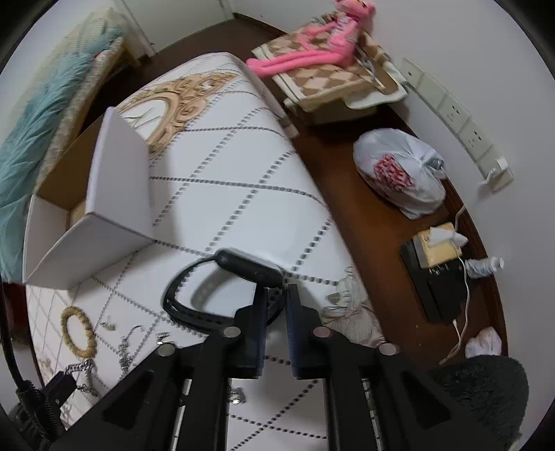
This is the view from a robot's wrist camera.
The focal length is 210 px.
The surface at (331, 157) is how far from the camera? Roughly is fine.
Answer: 65 cm.
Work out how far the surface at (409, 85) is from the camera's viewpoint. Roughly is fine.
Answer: 43 cm.
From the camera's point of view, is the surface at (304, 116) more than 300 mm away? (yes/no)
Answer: Yes.
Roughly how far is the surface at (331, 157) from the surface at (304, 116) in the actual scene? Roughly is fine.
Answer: 16 cm.
